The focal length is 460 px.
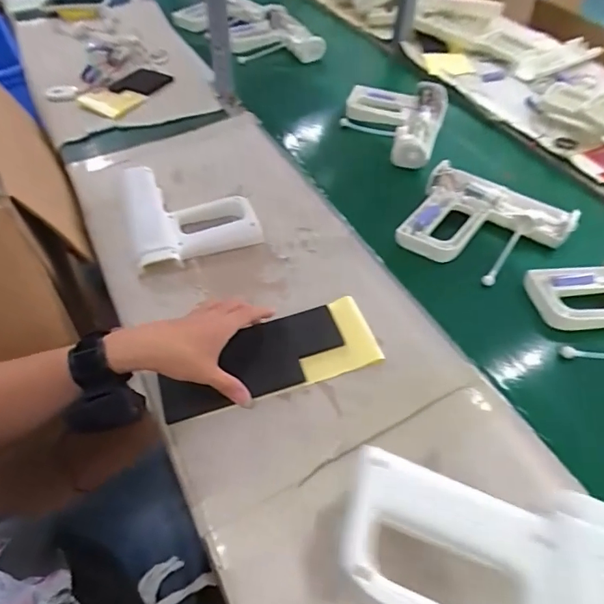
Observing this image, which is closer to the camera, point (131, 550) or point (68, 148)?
point (131, 550)

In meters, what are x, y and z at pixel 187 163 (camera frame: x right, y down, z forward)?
(-0.202, -0.244, 0.807)

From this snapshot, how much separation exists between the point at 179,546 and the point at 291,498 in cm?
21.8

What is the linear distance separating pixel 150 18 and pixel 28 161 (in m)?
0.575

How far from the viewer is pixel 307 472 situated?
1.527 feet

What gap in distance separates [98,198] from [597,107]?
87.0 centimetres

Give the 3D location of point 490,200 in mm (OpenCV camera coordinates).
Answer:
(287, -155, 701)

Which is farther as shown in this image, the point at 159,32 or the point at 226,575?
the point at 159,32

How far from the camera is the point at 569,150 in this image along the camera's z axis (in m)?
0.801

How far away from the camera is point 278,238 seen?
663 mm

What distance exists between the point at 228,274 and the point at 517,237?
0.412 metres

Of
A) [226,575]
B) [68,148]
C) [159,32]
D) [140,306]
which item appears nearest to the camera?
[226,575]

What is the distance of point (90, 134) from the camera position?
32.35 inches

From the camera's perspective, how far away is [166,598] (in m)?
0.520

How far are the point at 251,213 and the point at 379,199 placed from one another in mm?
472

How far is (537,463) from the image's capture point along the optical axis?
0.475 metres

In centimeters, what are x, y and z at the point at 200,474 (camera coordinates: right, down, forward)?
(-10.2, 17.3, 46.1)

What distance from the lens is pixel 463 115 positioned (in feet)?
2.921

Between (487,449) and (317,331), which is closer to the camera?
(487,449)

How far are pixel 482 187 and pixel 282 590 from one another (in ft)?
1.990

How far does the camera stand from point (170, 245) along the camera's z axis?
62.8cm

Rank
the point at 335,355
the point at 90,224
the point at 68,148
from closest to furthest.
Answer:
the point at 335,355
the point at 90,224
the point at 68,148

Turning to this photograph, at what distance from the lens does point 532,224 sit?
660mm
